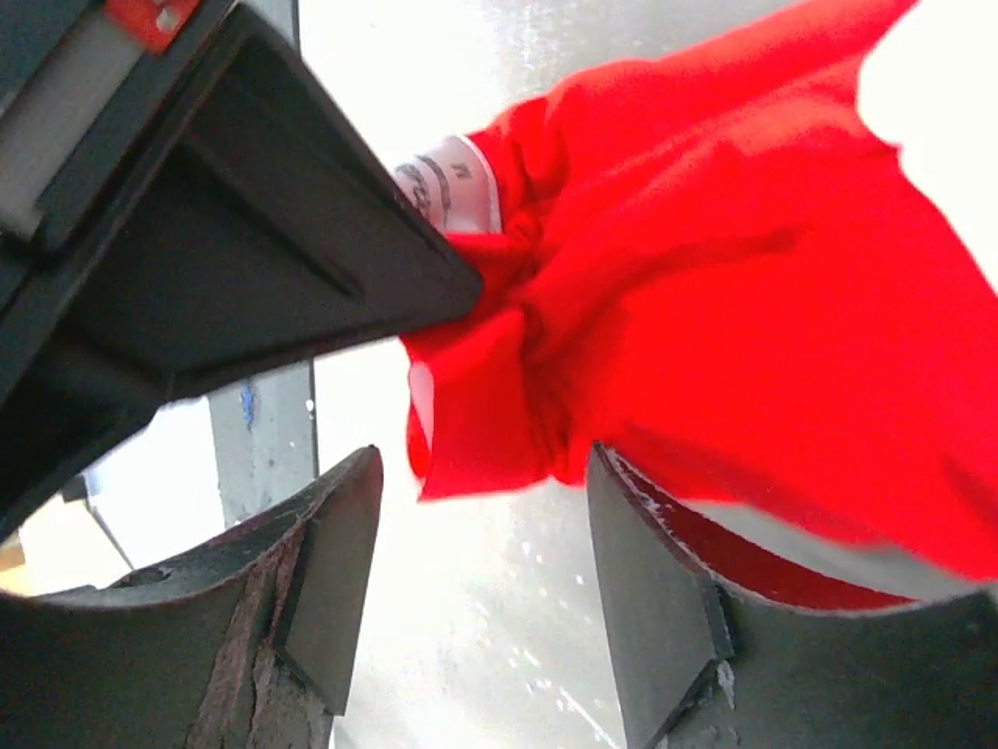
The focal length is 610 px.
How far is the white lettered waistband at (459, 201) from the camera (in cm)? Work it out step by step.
Physical span ≈ 2.3 cm
Endpoints: (429, 150), (478, 233)
Apparent span = sqrt((478 - 429)^2 + (233 - 150)^2) = 96 px
Distance from the camera = focal length * physical span / apparent span = 610 * 2.3 / 96 = 14.6 cm
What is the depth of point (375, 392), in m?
0.25
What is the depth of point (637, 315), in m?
0.13
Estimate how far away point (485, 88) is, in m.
0.18
